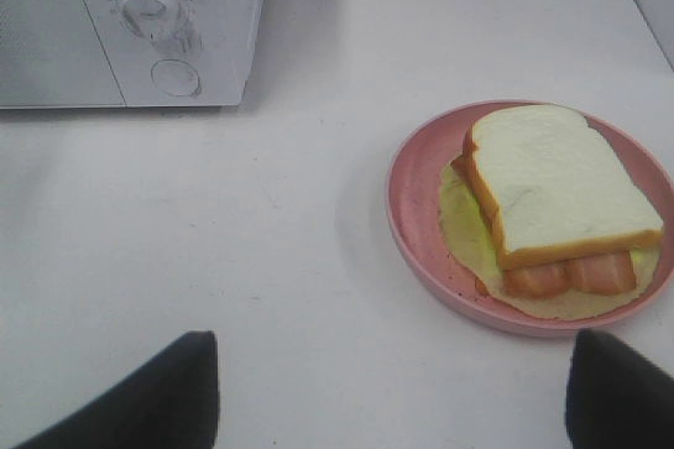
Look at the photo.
If I push the round button at (174,77) from its left side, will it move away from the centre or toward the centre of the photo?
toward the centre
Gust hitting the knob at (152,10) on its outward-facing side: would it move left or right in the photo?
right
Which way, right or left, should the robot turn its wrist to bring the knob at (152,10) to the middle of the picture?
left
Would recording the width of the round button at (174,77) in place of the width of the sandwich at (546,214) overestimate or underestimate the true width of the sandwich at (546,214)?
underestimate
If a gripper carried one of them right in front of its camera, which would leave less of the scene visible, the knob at (152,10) or the sandwich at (546,214)?
the sandwich
If the camera were level and pointing due north, would the sandwich at (546,214) be toward the west or east?
east
